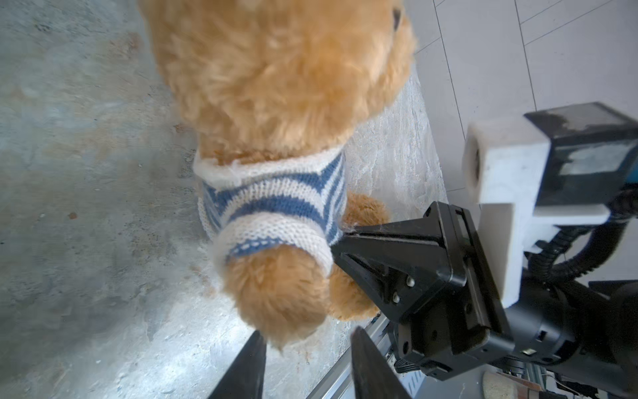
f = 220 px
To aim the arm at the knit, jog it 1.5 centimeters to the left and 5.8 centimeters up.
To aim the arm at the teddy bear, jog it 0.8 centimeters to the left and 9.2 centimeters up.
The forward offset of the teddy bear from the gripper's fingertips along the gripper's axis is 1.2 centimeters.
